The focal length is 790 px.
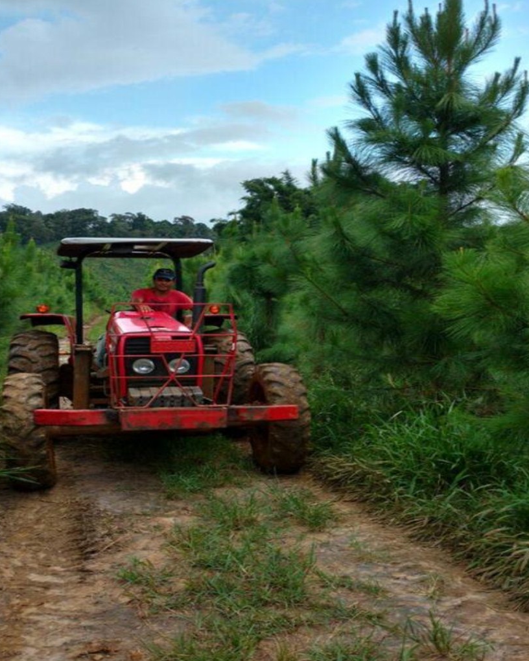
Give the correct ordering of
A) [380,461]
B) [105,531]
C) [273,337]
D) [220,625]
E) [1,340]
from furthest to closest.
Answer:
[273,337] > [1,340] > [380,461] > [105,531] > [220,625]

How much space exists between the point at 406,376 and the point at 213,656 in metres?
3.86

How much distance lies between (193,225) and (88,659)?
44648 mm

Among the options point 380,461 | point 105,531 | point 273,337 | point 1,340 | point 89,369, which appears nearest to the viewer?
point 105,531

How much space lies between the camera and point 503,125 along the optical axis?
252 inches

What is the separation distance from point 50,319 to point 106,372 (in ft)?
3.47

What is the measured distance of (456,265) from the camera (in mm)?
3639

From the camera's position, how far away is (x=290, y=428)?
5.64m

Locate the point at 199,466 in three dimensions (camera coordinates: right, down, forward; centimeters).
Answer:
(-48, 101, 588)

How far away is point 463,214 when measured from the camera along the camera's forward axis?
21.2 ft

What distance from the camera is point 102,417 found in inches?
207

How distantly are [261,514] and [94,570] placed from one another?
3.76ft

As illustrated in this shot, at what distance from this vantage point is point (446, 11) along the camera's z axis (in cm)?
661

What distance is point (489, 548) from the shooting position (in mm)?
3945

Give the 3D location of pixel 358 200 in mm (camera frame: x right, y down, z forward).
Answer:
(809, -1115, 6788)

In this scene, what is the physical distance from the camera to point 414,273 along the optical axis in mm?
6300

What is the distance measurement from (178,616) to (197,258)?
11.0 meters

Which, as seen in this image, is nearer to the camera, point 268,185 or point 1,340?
point 1,340

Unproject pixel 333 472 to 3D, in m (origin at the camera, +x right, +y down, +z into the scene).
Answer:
(0.49, 1.00, 5.60)

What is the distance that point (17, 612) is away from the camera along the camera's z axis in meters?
3.41

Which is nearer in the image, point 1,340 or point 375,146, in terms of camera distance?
point 375,146

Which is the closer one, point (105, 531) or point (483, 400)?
point (105, 531)

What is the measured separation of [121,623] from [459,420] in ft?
9.49
